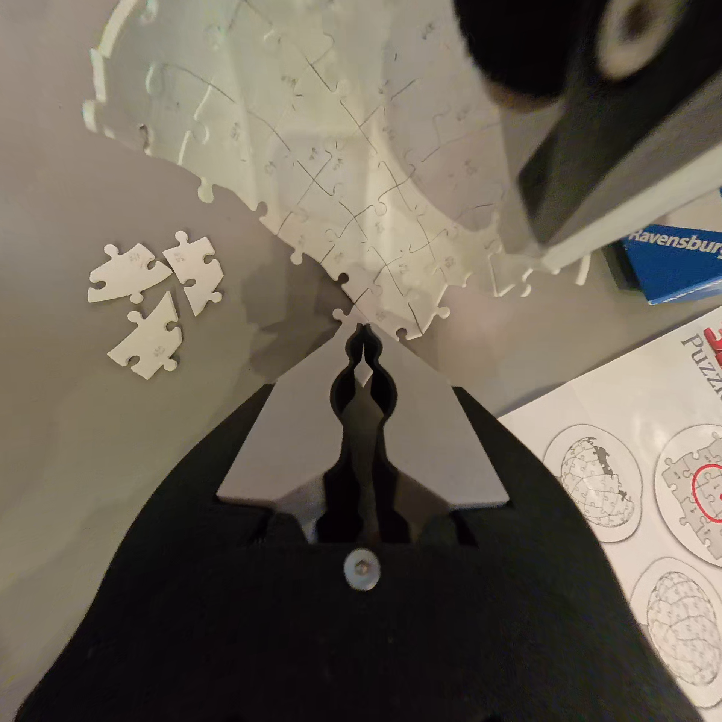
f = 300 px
**how far away is the spot at (0,413) from the camera in this shot
I need it in millimetres. Return JSON.**
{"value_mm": 140}

**How far from the camera would you say the spot at (461,70) is? I need it in millimetres. Return JSON.**
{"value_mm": 88}

**How far off is the spot at (8,581) from whoever took this picture? I need it in millimetres. Return JSON.**
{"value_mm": 126}

**What's the distance between the spot at (113,40) and the spot at (0,413)? I need it in millimetres. Return JSON.**
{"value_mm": 164}

**From where this photo was taken, how far away is the spot at (345,392)? I need it in millimetres. Return JSON.**
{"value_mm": 107}

